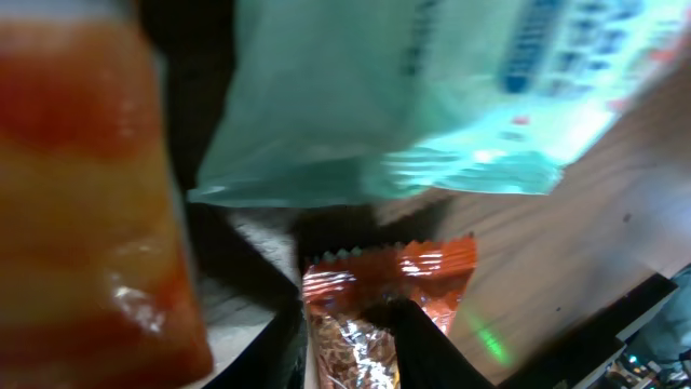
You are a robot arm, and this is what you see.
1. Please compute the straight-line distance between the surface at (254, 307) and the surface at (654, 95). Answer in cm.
16.1 cm
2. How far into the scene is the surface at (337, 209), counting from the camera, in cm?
8.3 cm
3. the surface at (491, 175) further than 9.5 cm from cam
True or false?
False
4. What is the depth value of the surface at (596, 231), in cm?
19.0 cm
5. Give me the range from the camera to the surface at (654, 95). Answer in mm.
132 mm
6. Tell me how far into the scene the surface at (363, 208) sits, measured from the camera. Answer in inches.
3.4 in
